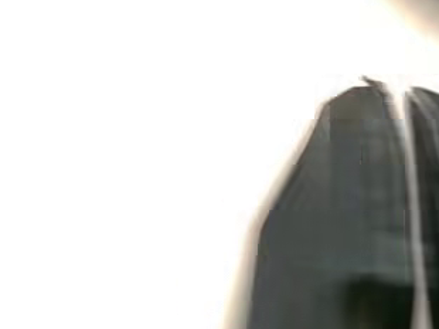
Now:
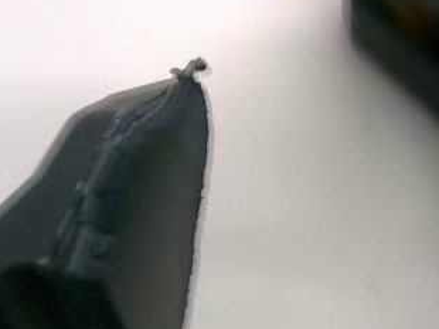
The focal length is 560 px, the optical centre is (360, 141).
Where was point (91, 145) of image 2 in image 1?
on the gripper
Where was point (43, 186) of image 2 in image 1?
on the gripper
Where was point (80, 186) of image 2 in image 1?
on the gripper
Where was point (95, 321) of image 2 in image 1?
on the gripper
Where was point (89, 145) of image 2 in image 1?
on the gripper
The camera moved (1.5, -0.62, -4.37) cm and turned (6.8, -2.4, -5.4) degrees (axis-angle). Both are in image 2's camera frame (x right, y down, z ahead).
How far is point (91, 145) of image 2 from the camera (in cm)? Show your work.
Match in image 1: it moves with the camera, so can't triangulate
Estimated depth ≈ 6.5 cm
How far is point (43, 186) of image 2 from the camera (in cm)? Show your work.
Match in image 1: it moves with the camera, so can't triangulate
Estimated depth ≈ 6.0 cm
